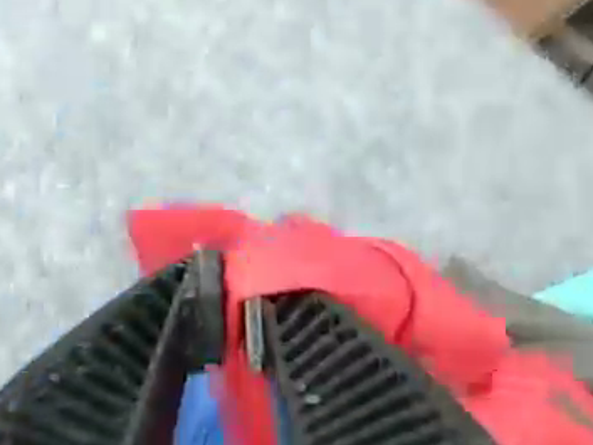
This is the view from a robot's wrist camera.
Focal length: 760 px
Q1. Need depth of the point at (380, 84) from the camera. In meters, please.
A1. 0.359 m.

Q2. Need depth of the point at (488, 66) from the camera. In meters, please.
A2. 0.377 m.

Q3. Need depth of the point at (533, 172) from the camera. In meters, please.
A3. 0.368 m.

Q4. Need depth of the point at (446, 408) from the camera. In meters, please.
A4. 0.093 m.

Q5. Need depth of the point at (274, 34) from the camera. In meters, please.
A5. 0.353 m.

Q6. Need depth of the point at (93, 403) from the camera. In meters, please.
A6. 0.095 m.

